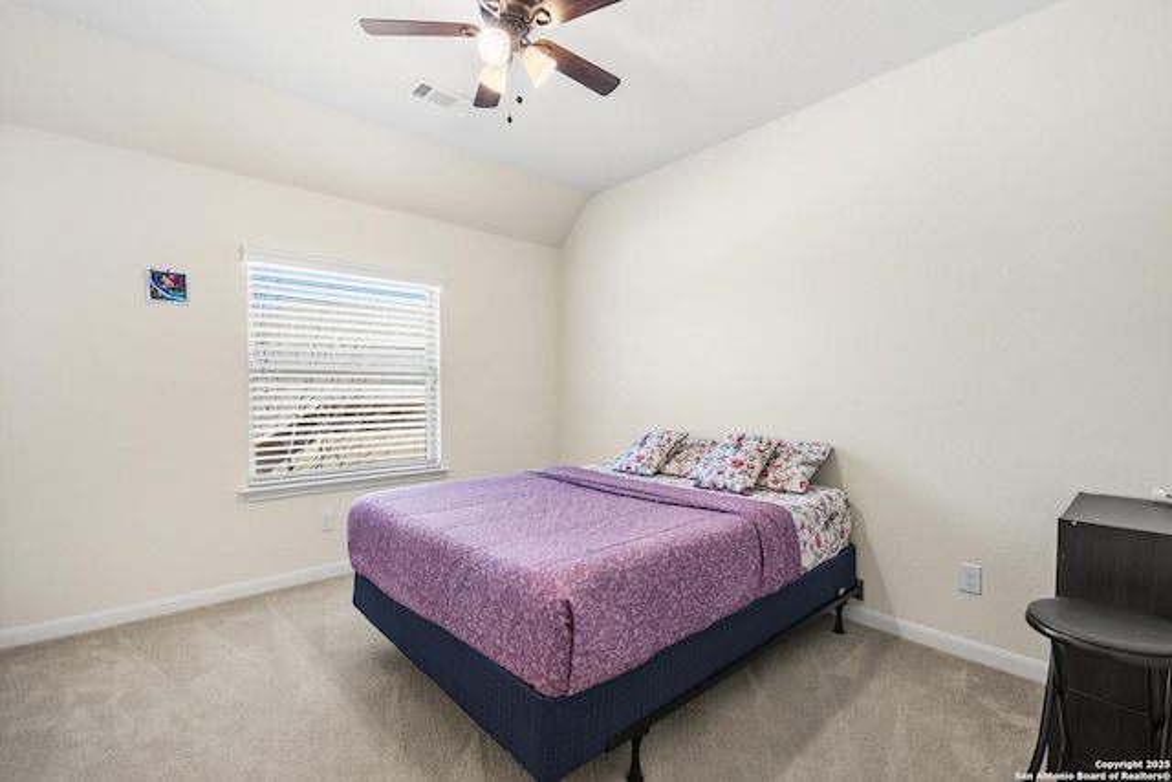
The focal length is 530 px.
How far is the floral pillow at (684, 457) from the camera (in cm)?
335.4
